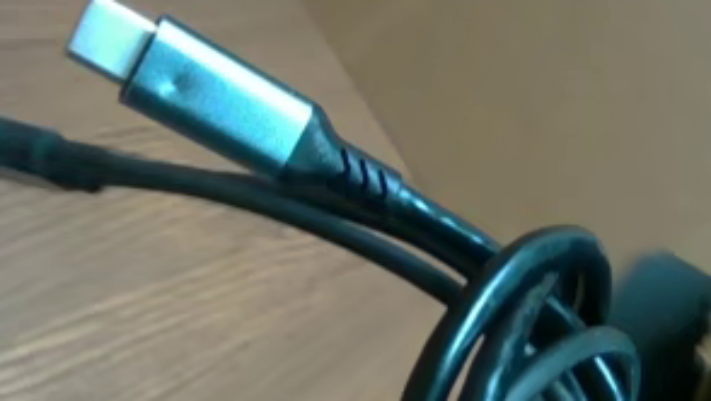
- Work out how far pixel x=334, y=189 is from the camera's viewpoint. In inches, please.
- 4.4 inches
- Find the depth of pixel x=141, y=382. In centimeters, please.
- 52.0 centimeters
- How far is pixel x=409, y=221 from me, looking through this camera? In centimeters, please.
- 11.3 centimeters
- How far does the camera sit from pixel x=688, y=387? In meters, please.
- 0.163 meters
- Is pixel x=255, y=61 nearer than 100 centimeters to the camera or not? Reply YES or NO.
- YES
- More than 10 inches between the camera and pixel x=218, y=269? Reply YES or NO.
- YES
